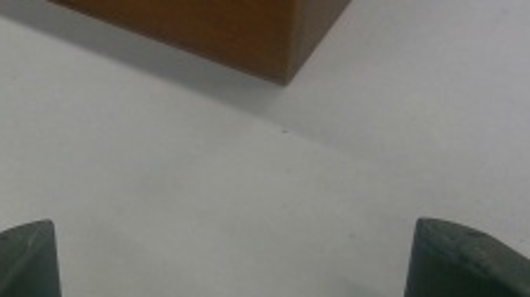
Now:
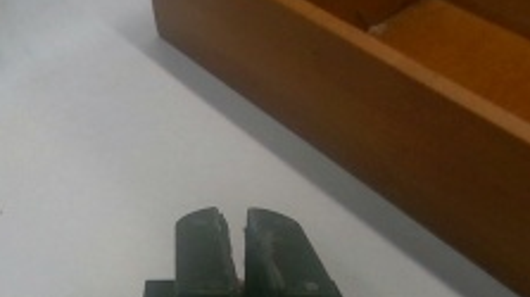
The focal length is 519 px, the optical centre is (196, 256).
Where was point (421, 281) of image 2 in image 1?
[5, 30]
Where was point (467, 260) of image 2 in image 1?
[50, 3]
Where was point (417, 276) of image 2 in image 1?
[1, 27]
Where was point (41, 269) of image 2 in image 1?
out of view
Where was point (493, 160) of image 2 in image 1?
out of view
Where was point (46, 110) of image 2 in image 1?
out of view
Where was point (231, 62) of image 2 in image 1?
out of view
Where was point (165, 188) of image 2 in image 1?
out of view
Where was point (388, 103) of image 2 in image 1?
out of view
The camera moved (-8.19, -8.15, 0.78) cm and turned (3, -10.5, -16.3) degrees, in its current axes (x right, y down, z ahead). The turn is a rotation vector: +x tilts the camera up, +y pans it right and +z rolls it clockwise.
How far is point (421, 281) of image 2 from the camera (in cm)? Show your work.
In image 1: (5, 30)
Lens distortion: small
Without the rotation = (5, 30) rotated by (-3, 10.5, 16.3) degrees = (171, 40)
Shift in x = 171 - 421 = -250 px
Pixels from centre = 171 - 196 = -25 px
Depth = (focal length * move right - pixels from centre * move ahead) / shift = (519 * (-8.19) - (-25) * 0.78) / (-250) = (-4250.61 - (-19.5)) / (-250) = -4231.11 / (-250) = 16.9 cm
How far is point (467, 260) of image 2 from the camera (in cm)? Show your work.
In image 1: (50, 3)
Lens distortion: small
Without the rotation = (50, 3) rotated by (-3, 10.5, 16.3) degrees = (218, 24)
Shift in x = 218 - 467 = -249 px
Pixels from centre = 218 - 196 = 22 px
Depth = (focal length * move right - pixels from centre * move ahead) / shift = (519 * (-8.19) - 22 * 0.78) / (-249) = (-4250.61 - 17.16) / (-249) = -4267.77 / (-249) = 17.1 cm
